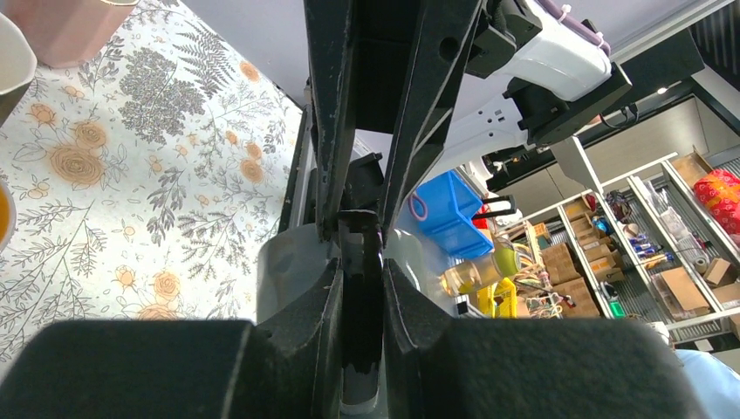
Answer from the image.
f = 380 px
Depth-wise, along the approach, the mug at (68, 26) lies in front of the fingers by 260 millimeters.
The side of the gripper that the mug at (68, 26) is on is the left.
